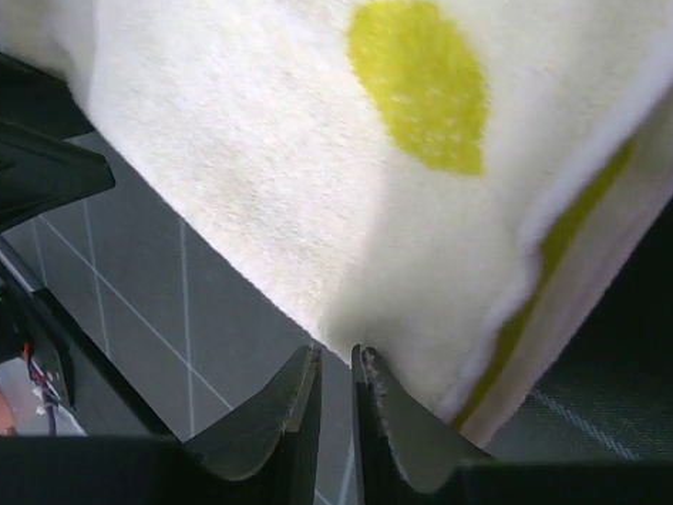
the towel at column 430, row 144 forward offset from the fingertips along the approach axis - 1.4 cm
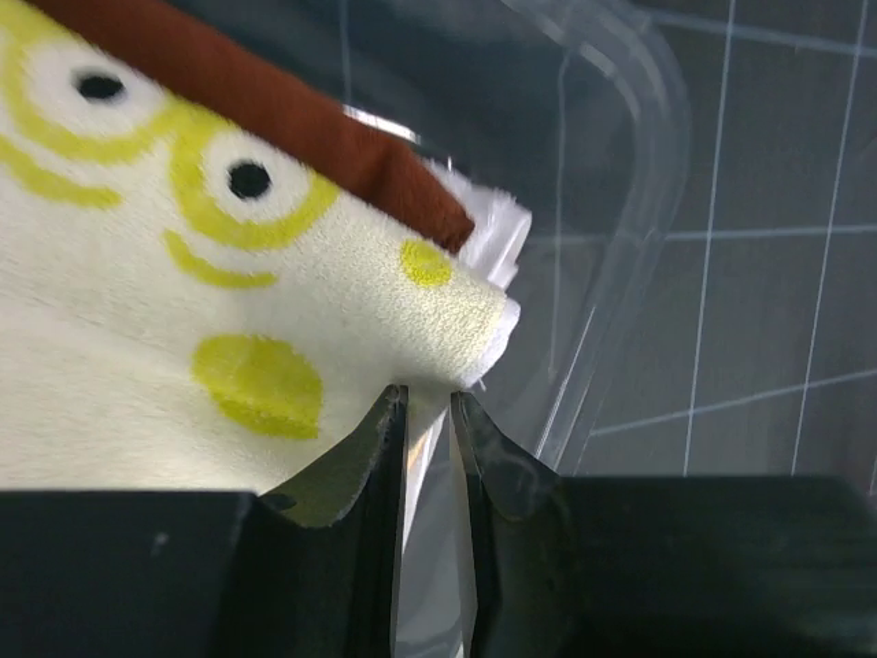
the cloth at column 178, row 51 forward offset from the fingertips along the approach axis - 6.8 cm
